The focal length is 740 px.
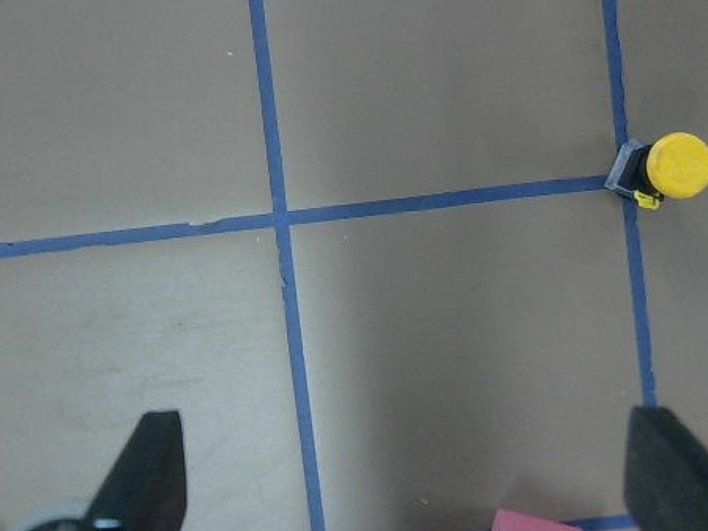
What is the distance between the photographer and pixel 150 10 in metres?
0.496

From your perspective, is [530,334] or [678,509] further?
[530,334]

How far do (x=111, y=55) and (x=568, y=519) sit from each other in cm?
44.9

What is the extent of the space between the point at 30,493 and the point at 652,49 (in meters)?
0.528

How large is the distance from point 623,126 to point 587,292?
116mm

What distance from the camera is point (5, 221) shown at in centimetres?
50.6

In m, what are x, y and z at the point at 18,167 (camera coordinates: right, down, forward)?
(-0.231, -0.067, 0.503)

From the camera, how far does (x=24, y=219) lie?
0.506 m

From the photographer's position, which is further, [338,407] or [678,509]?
[338,407]

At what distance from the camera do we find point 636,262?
50.8 cm

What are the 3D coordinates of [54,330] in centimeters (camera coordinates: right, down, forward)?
(-20.7, 4.5, 51.1)

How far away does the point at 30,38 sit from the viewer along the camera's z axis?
1.632ft

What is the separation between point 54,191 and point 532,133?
330 mm

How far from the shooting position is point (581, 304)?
0.510m

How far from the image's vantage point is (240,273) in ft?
1.668

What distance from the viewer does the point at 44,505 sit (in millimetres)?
520

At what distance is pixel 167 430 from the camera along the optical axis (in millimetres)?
134

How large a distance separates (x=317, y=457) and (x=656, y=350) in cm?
24.6

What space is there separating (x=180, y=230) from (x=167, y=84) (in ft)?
0.329

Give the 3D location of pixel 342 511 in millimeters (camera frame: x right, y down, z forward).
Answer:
(-8, 171, 520)
